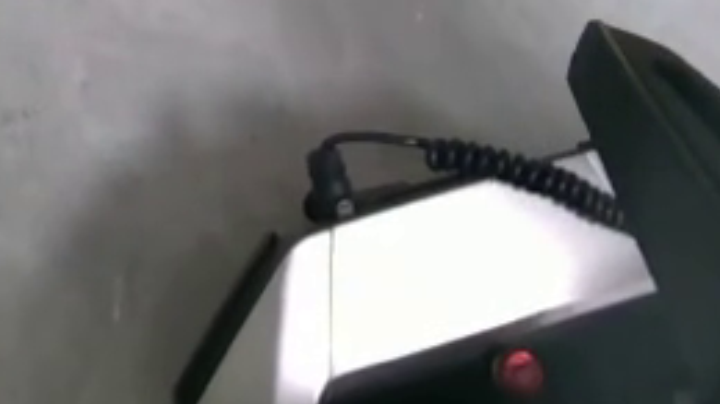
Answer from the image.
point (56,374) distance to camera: 28.5 inches
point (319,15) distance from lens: 31.8 inches
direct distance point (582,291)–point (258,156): 12.0 inches
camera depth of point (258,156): 30.9 inches
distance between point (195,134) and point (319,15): 6.2 inches
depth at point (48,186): 28.6 inches
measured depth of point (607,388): 23.9 inches
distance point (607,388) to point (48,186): 17.3 inches
